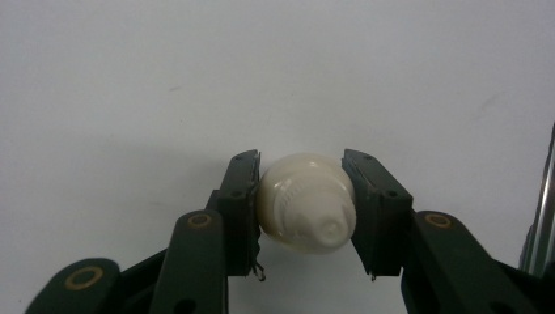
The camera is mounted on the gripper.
point (126,135) distance to camera:
134 millimeters.
point (536,55) distance from lens:
141 millimeters.
camera depth of point (314,75):
137 millimeters.
point (525,118) camera distance:
141 millimeters.
point (495,56) depth from viewpoint:
141 millimeters.
Distance (point (525,118), point (495,56)):
34 millimeters.
point (270,147) camera range:
136 millimeters.
